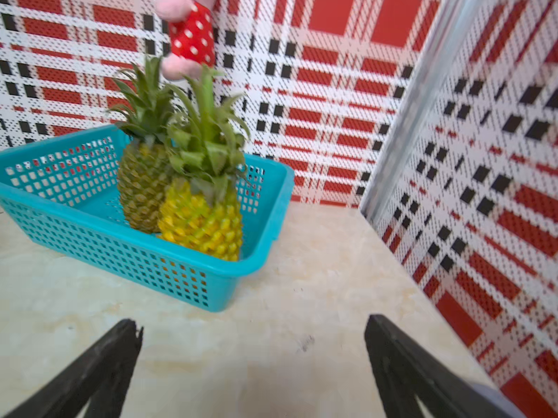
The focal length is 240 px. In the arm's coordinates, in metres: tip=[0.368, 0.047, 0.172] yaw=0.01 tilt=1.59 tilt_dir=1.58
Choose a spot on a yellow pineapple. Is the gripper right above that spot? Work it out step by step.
Yellow pineapple: pixel (201, 225)
Spot straight below the gripper: below the image
Error right in the image ≈ -0.044 m
Error up in the image ≈ 0.142 m
Image right, in the arm's axes = (cos(yaw), sin(yaw)) = (cos(0.01), sin(0.01)) = (1.000, 0.010)
Image up, in the arm's axes = (-sin(yaw), cos(yaw)) = (-0.010, 1.000)
Move = error right × image right + error up × image up = -0.044 × (1.000, 0.010) + 0.142 × (-0.010, 1.000) = (-0.045, 0.142) m
New position = tip + move = (0.368, 0.047) + (-0.045, 0.142) = (0.323, 0.189) m
Length of the move = √((-0.045)² + 0.142²) = 0.149 m
Lined up (within 0.02 m)? 0.149 ≥ 0.02, so no
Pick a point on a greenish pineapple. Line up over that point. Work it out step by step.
Greenish pineapple: pixel (143, 188)
Spot straight below the gripper: below the image
Error right in the image ≈ -0.141 m
Error up in the image ≈ 0.237 m
Image right, in the arm's axes = (cos(yaw), sin(yaw)) = (cos(0.01), sin(0.01)) = (1.000, 0.010)
Image up, in the arm's axes = (-sin(yaw), cos(yaw)) = (-0.010, 1.000)
Move = error right × image right + error up × image up = -0.141 × (1.000, 0.010) + 0.237 × (-0.010, 1.000) = (-0.143, 0.236) m
New position = tip + move = (0.368, 0.047) + (-0.143, 0.236) = (0.225, 0.283) m
Length of the move = √((-0.143)² + 0.236²) = 0.276 m
Lined up before moving (within 0.02 m)? 0.276 ≥ 0.02, so no
